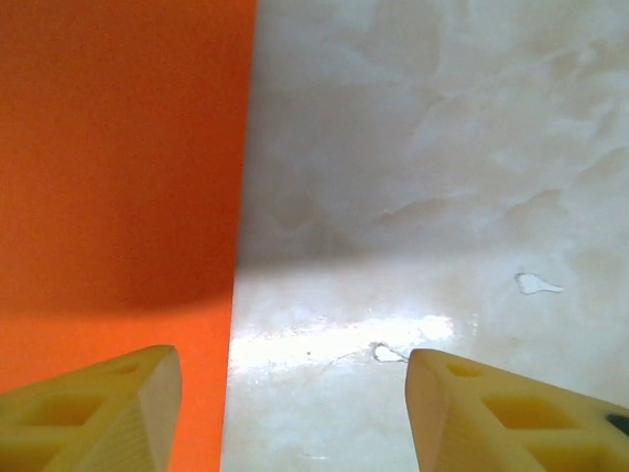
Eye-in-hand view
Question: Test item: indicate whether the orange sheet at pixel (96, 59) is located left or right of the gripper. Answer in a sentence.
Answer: To reach the orange sheet at pixel (96, 59), the hand has to go left.

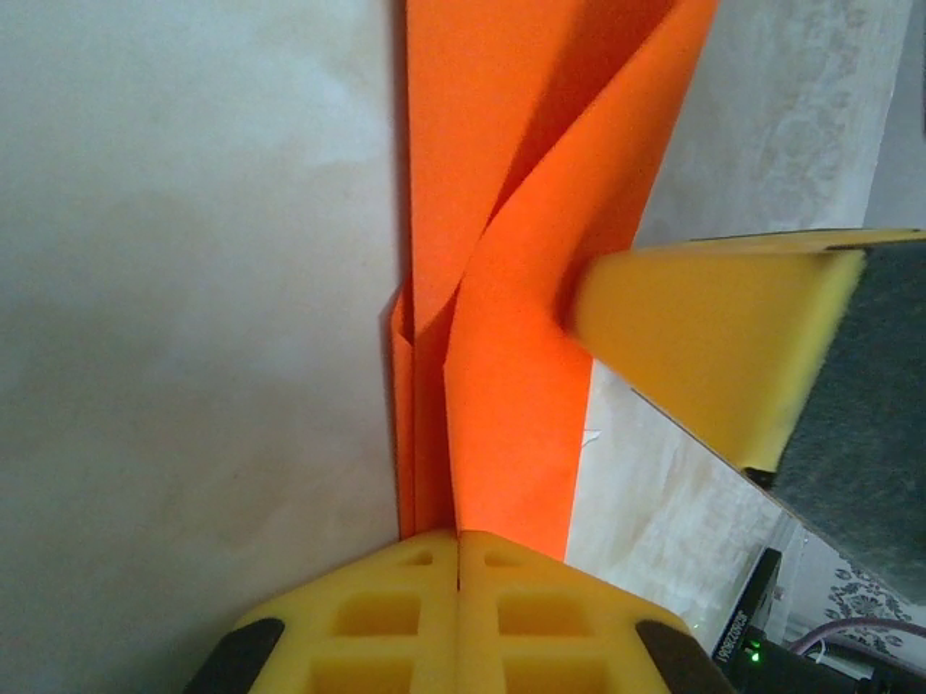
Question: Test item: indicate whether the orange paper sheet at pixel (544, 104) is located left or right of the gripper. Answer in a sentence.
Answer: To reach the orange paper sheet at pixel (544, 104), the hand has to go right.

